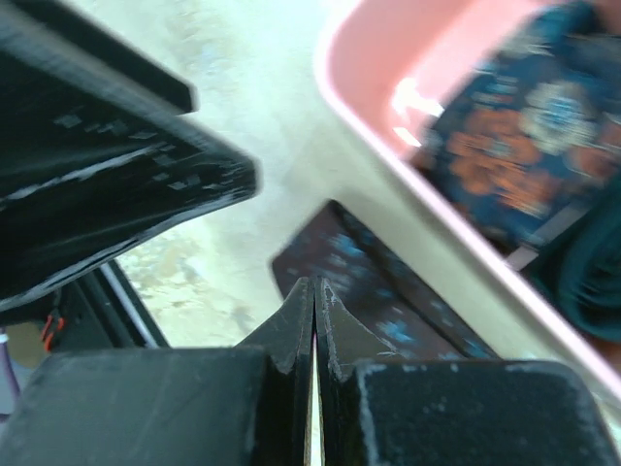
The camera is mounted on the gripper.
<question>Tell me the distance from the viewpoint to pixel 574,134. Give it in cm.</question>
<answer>13.7</answer>
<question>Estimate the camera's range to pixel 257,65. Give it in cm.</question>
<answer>27.1</answer>
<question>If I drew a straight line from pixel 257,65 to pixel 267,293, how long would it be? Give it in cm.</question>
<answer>16.3</answer>
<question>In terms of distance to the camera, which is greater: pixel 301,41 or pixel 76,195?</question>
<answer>pixel 301,41</answer>
